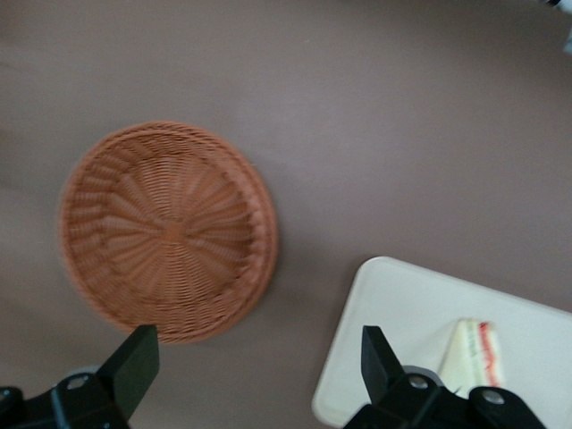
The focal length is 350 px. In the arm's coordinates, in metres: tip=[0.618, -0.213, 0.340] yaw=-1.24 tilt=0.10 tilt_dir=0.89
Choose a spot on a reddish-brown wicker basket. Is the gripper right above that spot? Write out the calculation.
Reddish-brown wicker basket: at (170, 232)
Going straight down, the gripper lands at: (291, 237)
Error right in the picture ≈ -0.173 m
Error up in the picture ≈ 0.009 m
Picture right, in the arm's axes = (cos(yaw), sin(yaw)) = (cos(-1.24), sin(-1.24)) = (0.325, -0.946)
Picture up, in the arm's axes = (-sin(yaw), cos(yaw)) = (0.946, 0.325)
Move = error right × picture right + error up × picture up = -0.173 × (0.325, -0.946) + 0.009 × (0.946, 0.325) = (-0.048, 0.167) m
Target = tip + move = (0.618, -0.213) + (-0.048, 0.167) = (0.570, -0.046) m
Length of the move = √((-0.048)² + 0.167²) = 0.174 m
Lined up (within 0.02 m)? 0.174 ≥ 0.02, so no
